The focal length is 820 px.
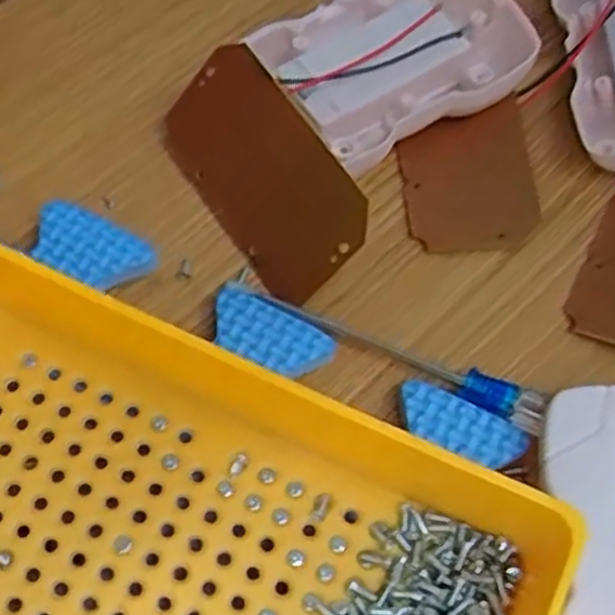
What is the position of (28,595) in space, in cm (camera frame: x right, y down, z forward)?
(-5.9, 6.1, 16.8)

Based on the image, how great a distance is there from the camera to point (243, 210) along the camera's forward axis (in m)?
0.24

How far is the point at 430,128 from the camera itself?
25.3cm

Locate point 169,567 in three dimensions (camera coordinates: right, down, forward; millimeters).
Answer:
(-30, 57, 172)

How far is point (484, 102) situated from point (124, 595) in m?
0.18

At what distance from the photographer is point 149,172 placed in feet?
0.82

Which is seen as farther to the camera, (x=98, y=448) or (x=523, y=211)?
(x=523, y=211)

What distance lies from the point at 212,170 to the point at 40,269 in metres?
0.08

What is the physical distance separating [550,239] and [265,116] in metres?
0.09

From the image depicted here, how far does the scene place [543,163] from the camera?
9.89 inches

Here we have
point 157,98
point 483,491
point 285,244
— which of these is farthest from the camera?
point 157,98

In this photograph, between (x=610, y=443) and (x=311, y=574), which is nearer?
(x=311, y=574)

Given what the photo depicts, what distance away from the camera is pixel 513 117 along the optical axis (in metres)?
0.26

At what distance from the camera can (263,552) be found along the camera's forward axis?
0.17 metres

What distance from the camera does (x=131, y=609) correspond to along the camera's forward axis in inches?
6.58

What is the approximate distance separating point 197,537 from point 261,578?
0.02 meters

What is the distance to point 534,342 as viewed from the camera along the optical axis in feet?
0.74

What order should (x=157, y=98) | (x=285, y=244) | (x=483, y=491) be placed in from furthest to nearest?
(x=157, y=98) > (x=285, y=244) > (x=483, y=491)

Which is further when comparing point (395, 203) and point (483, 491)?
point (395, 203)

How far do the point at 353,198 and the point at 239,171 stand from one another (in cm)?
4.0

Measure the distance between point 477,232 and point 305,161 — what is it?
0.177ft

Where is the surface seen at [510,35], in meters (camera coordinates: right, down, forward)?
(0.060, -0.080, 0.252)

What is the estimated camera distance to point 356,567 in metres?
0.17
